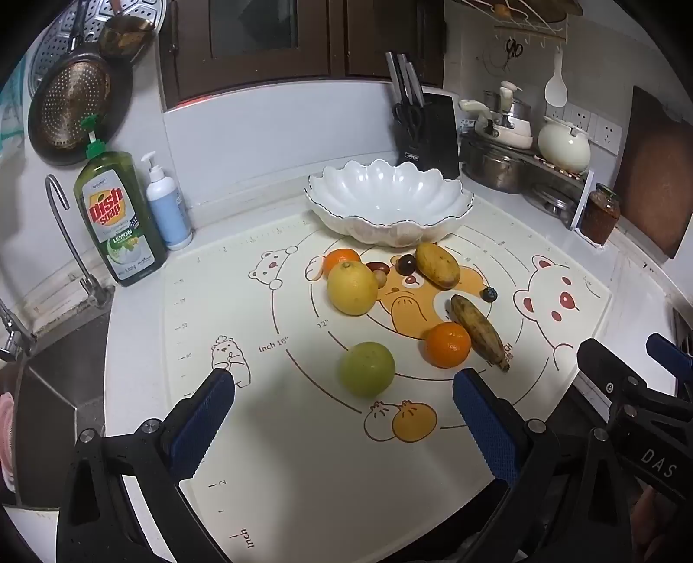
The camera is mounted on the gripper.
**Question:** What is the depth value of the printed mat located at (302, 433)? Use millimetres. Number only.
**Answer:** 208

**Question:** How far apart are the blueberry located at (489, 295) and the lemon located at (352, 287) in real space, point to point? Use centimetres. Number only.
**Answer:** 18.3

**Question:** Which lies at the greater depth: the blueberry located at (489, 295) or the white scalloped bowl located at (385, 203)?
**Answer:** white scalloped bowl

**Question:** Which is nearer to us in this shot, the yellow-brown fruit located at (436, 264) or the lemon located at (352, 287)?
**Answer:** lemon

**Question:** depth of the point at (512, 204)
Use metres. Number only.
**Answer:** 0.549

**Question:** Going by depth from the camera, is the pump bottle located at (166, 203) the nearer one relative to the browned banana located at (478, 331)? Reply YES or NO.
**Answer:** NO

